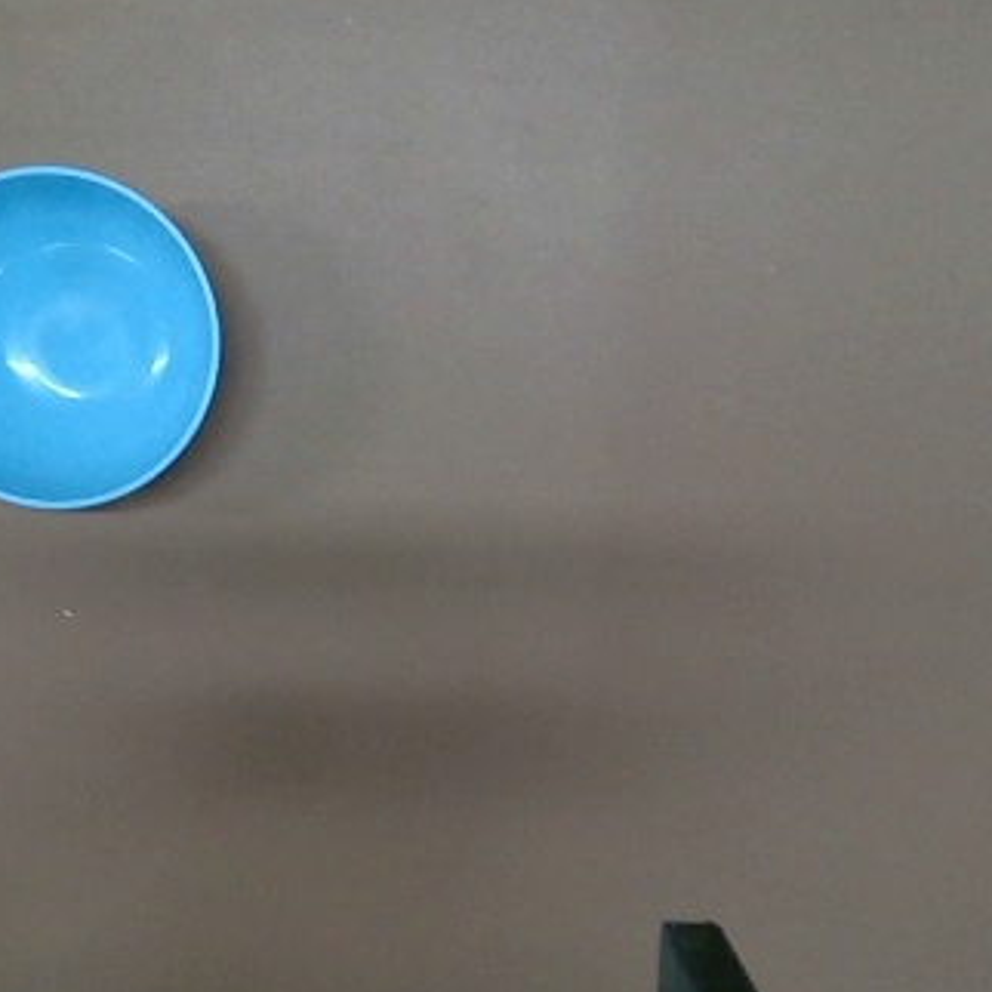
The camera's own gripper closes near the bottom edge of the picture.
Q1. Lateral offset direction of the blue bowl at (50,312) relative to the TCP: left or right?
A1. Compared with the jaws, the blue bowl at (50,312) is off to the left.

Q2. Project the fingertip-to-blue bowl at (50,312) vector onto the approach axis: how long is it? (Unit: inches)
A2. In the gripper's forward direction, the gap from the tips to the blue bowl at (50,312) measures 14.0 inches.

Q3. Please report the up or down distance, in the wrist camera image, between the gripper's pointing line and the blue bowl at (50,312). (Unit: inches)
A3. For the arm to point straight at the blue bowl at (50,312), its up/down shift in the gripper's own frame is 4.3 inches up.

